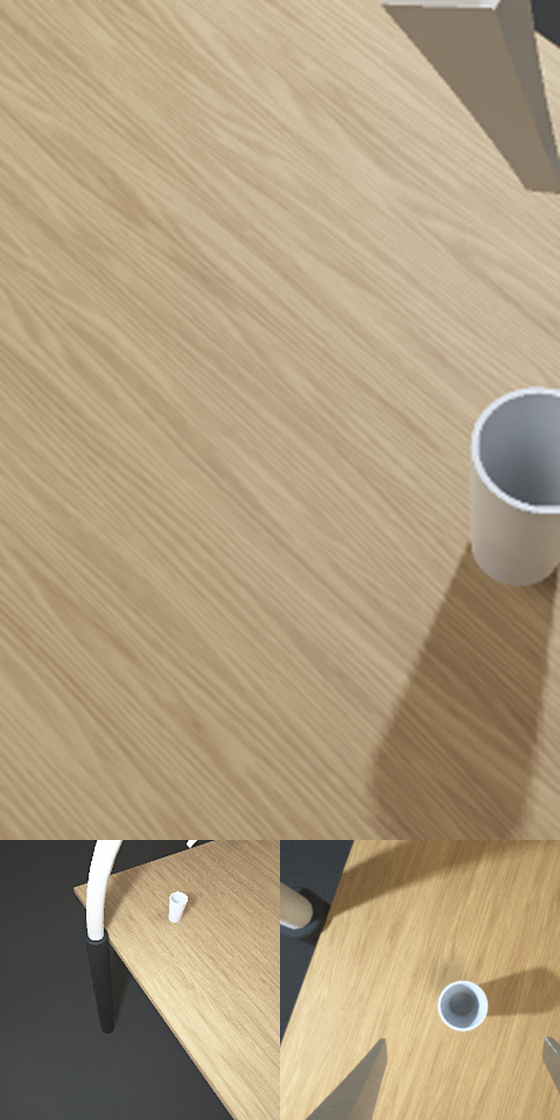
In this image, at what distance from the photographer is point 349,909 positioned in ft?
1.668

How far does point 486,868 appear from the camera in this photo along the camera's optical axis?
1.583ft

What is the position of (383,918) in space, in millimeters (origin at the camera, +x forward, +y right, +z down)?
(500, -64, -107)

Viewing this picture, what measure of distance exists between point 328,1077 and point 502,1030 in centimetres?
30.6

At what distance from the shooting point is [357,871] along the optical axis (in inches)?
20.12

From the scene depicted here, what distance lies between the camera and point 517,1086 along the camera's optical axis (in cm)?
45.3

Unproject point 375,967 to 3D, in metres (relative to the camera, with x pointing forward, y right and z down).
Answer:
(0.496, -0.076, -0.022)

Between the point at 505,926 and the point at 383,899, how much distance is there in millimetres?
219

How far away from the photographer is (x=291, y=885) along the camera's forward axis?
1.483 metres

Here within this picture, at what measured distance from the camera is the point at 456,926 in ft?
1.584

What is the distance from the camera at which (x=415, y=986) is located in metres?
0.485

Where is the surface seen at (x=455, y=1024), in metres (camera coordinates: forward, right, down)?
(0.393, 0.050, 0.062)

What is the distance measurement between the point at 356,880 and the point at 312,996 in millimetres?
219

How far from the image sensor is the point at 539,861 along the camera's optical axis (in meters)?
0.472

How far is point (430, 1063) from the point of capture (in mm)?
474
